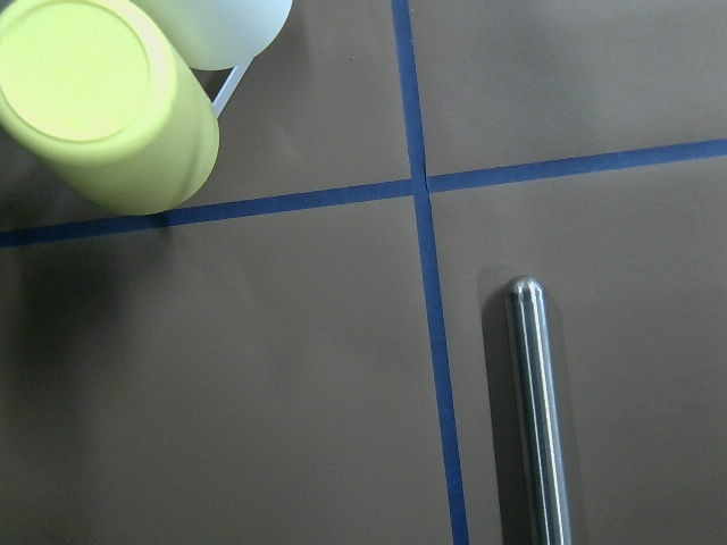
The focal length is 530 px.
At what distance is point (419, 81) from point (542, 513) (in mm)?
264

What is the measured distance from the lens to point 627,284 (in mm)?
313

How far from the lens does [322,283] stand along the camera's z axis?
12.61 inches

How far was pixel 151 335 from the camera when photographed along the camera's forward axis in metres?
0.33

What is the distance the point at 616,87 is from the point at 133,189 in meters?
0.27

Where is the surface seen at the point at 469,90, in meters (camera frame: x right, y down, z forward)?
(0.061, -0.108, 0.307)

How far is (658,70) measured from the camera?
0.30 m

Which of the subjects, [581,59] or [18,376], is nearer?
[581,59]

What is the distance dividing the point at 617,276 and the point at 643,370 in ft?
0.20

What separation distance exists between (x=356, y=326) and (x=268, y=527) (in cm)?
14.0

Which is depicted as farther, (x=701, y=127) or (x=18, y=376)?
(x=18, y=376)

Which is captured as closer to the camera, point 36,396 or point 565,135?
point 565,135

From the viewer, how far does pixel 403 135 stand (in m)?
0.31

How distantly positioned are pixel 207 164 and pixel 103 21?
77 mm

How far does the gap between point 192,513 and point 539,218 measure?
28.2cm

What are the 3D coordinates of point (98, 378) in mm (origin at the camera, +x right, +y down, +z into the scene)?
(-166, 64, 330)

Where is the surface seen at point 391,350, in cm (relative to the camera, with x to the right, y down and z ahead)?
(1.7, 4.6, 32.2)

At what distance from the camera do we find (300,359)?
324mm

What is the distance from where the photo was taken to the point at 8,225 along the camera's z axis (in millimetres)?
325

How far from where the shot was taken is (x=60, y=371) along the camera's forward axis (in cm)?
33.1

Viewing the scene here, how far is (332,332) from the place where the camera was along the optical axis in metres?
0.32
